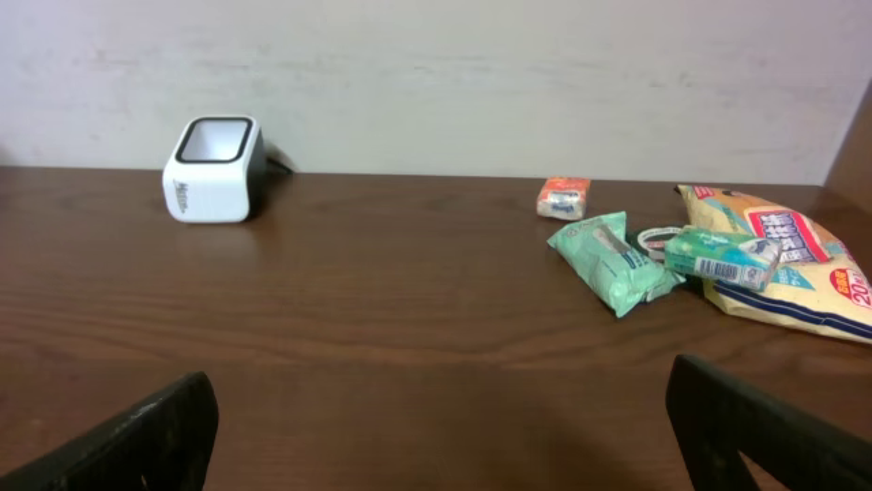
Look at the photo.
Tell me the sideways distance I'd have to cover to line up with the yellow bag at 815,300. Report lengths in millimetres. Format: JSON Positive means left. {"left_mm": -301}
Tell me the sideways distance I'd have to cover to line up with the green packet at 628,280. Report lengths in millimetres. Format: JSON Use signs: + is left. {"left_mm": -161}
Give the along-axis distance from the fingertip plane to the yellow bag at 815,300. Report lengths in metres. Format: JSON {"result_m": 0.226}
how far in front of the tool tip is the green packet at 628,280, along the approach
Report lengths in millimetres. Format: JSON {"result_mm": 248}
